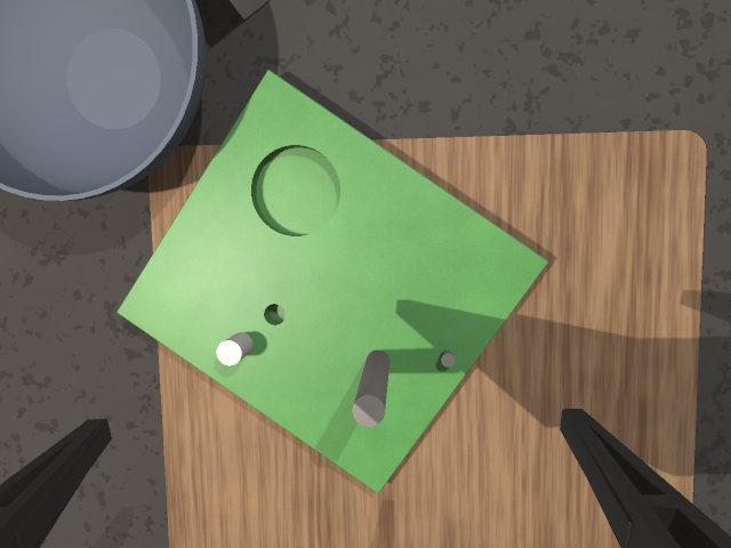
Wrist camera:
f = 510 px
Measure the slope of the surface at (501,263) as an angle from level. 0°.
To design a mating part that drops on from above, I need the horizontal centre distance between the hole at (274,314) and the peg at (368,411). 5.4 centimetres.
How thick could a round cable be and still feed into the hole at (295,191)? 4.2 centimetres.
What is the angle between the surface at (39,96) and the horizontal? 35°.
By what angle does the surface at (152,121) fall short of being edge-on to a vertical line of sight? 59°.
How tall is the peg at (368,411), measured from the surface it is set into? 6.6 centimetres.
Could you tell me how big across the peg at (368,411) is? 1.1 centimetres.
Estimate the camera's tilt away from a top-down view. 7°.
